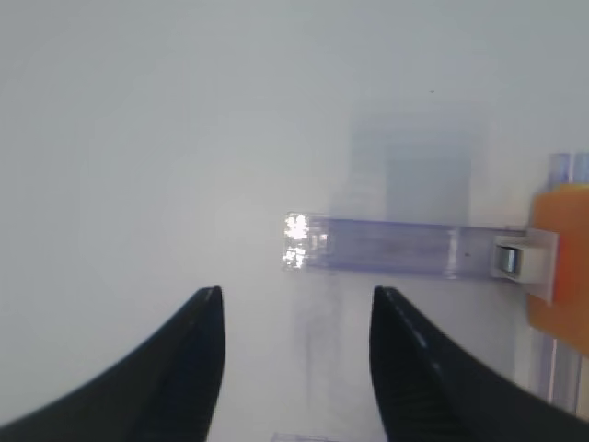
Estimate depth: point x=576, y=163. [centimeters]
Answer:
Approximately 29.1 centimeters.
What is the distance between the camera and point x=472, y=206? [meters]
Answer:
Roughly 0.296 meters.
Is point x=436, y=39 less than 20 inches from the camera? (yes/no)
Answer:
Yes
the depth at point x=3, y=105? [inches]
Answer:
I'd estimate 12.6 inches.
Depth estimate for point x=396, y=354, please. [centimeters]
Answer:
Close to 9.7 centimeters.
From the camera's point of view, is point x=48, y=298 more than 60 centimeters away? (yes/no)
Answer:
No
